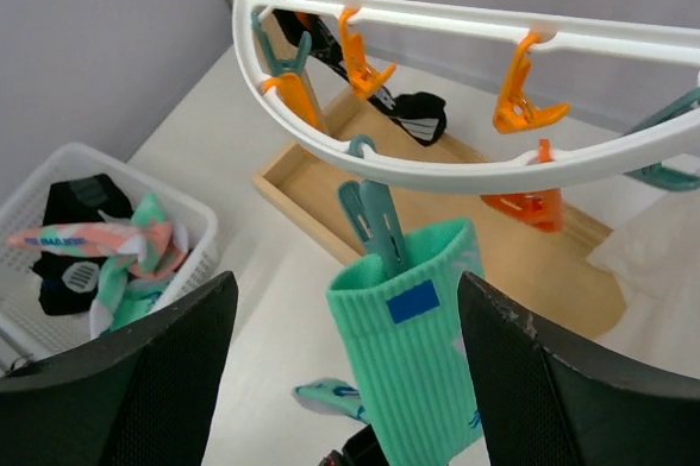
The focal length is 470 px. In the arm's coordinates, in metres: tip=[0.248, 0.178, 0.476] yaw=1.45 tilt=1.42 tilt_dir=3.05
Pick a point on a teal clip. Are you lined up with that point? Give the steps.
Teal clip: at (375, 222)
Going straight down, the gripper lands at: (378, 346)
Gap right in the picture ≈ 0.003 m
Gap up in the picture ≈ 0.051 m
Picture right, in the arm's axes = (cos(yaw), sin(yaw)) = (cos(1.45), sin(1.45)) = (0.121, 0.993)
Picture up, in the arm's axes = (-sin(yaw), cos(yaw)) = (-0.993, 0.121)
Move = gap right × picture right + gap up × picture up = 0.003 × (0.121, 0.993) + 0.051 × (-0.993, 0.121) = (-0.050, 0.009) m
Target = tip + move = (0.248, 0.178) + (-0.050, 0.009) = (0.198, 0.187) m
Length of the move = √((-0.050)² + 0.009²) = 0.051 m
Lined up (within 0.02 m)? 0.051 ≥ 0.02, so no
